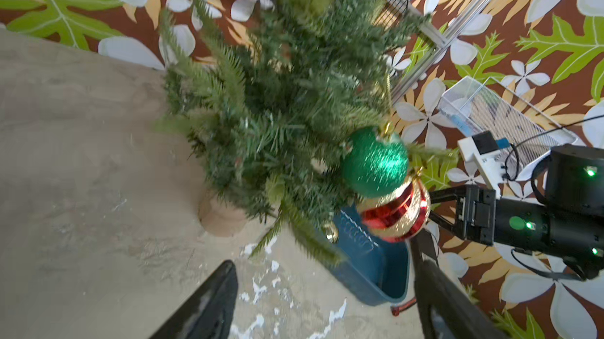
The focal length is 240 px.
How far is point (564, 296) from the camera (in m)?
0.568
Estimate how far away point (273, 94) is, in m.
0.231
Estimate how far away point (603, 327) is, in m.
0.520
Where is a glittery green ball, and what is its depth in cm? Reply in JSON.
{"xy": [376, 162], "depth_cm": 18.7}
